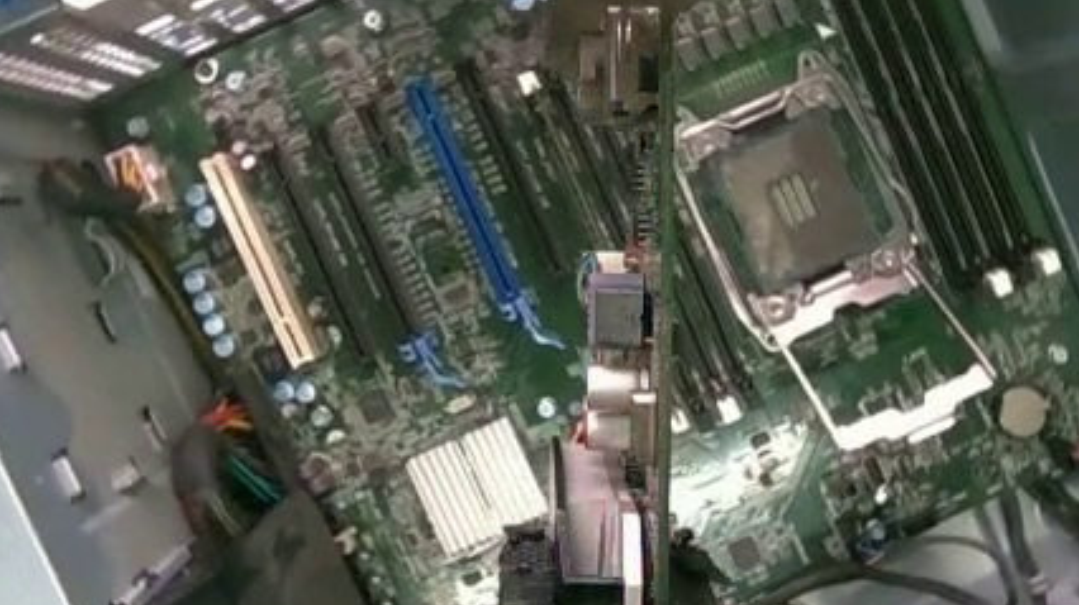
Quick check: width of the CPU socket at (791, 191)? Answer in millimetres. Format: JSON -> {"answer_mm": 76}
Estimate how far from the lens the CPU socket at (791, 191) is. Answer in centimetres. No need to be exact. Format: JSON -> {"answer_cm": 39}
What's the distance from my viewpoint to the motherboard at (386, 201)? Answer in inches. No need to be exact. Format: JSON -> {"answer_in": 15}
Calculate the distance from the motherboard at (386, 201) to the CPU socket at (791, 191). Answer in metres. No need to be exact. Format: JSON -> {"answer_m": 0.16}
